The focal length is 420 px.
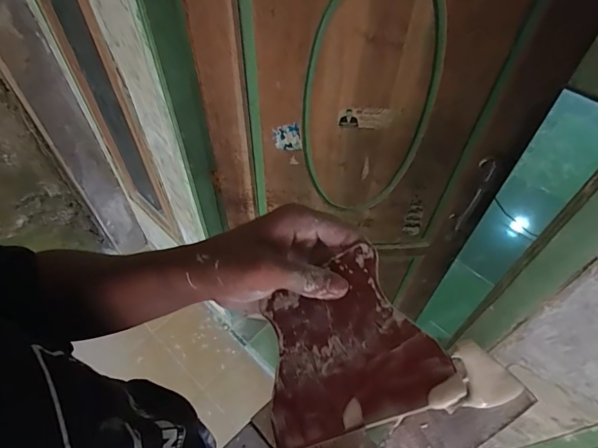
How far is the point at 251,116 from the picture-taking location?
102.0cm

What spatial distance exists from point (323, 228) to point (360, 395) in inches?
4.13

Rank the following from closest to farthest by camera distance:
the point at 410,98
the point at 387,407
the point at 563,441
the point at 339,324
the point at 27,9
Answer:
the point at 387,407, the point at 339,324, the point at 563,441, the point at 410,98, the point at 27,9

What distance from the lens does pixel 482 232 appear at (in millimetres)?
2085

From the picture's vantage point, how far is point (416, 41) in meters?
0.83

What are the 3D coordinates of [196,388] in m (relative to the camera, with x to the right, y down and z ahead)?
(-0.454, 0.731, 1.804)

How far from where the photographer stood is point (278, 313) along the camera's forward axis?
0.29m

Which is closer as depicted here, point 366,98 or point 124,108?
point 366,98

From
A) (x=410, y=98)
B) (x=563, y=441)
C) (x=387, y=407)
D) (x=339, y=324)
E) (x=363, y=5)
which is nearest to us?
(x=387, y=407)

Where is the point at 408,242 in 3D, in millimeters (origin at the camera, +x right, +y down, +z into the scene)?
(347, 60, 1350)

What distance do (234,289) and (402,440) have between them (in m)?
0.13

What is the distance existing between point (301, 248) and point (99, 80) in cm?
116.4

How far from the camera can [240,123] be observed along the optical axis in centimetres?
103.1

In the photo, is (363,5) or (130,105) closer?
(363,5)

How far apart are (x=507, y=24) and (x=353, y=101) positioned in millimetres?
315

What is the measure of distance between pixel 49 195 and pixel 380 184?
51.49 inches

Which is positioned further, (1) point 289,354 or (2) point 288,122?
(2) point 288,122

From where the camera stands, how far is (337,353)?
0.26 m

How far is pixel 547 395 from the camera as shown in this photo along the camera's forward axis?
602 millimetres

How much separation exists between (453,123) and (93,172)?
1331 millimetres

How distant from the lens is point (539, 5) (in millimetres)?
768

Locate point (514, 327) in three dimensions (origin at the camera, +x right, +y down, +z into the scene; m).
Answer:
(0.288, 0.139, 0.571)

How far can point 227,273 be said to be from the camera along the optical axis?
260mm
